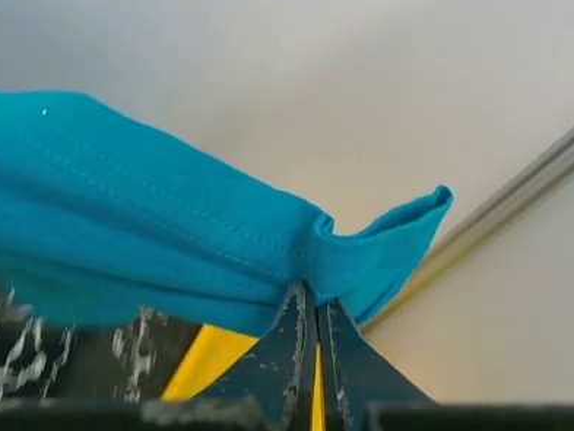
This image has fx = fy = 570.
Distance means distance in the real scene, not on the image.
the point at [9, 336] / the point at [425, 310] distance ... 0.48 metres
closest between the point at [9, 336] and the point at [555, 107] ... the point at [555, 107]
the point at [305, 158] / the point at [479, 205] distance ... 0.21 metres
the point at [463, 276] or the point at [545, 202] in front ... the point at [545, 202]
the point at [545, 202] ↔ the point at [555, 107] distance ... 0.11 metres
